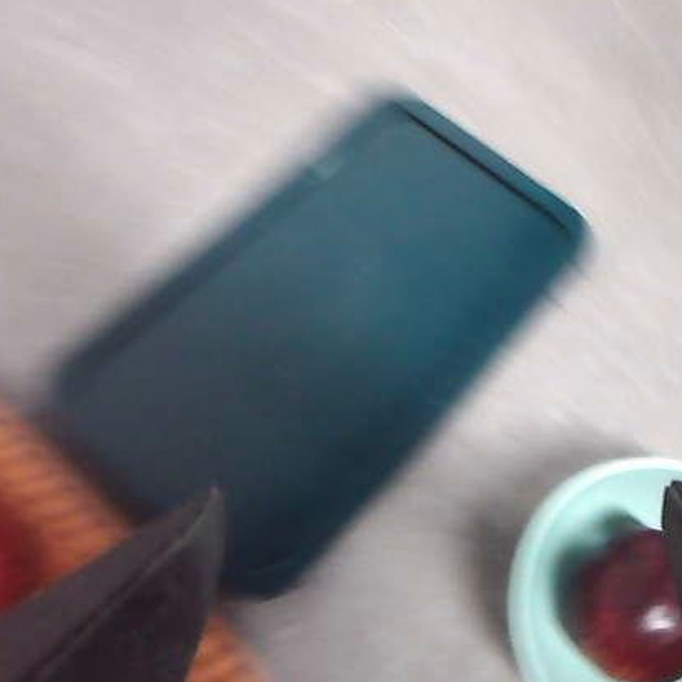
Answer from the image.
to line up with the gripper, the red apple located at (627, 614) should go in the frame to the left.
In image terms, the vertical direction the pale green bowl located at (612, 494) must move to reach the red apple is down.
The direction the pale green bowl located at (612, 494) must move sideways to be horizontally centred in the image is left.
